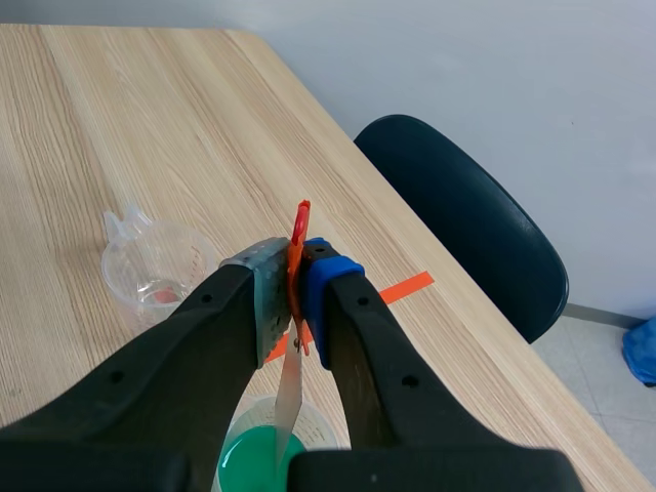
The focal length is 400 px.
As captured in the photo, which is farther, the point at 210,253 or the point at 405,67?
the point at 405,67

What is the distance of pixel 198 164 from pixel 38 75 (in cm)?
27.1

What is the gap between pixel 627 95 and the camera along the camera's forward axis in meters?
0.916

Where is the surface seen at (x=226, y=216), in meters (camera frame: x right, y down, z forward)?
(-0.138, -0.035, 0.512)

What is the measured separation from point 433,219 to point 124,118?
484mm

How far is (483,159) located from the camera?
1059 millimetres

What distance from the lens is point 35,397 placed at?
0.331 meters

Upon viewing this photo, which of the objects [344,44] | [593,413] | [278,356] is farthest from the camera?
[593,413]

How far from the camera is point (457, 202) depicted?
2.063 ft

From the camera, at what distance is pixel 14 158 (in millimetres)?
469

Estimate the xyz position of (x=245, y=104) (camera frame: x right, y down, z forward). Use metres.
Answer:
(-0.149, -0.235, 0.672)

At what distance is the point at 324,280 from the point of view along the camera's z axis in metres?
0.103

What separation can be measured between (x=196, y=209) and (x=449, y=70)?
66.4 cm

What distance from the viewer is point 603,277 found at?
4.709 ft

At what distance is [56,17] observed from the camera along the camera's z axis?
2.624ft

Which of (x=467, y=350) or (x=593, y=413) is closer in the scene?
(x=467, y=350)

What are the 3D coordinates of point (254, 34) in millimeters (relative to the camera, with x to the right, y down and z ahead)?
(-166, -438, 832)

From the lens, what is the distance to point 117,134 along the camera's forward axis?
543mm

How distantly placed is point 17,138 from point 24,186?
0.083 metres

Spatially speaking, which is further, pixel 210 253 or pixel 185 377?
pixel 210 253

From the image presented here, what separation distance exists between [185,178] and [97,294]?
0.193 m

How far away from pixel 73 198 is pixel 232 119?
0.882ft

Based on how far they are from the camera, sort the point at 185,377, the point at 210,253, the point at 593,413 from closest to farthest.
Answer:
the point at 185,377 → the point at 210,253 → the point at 593,413
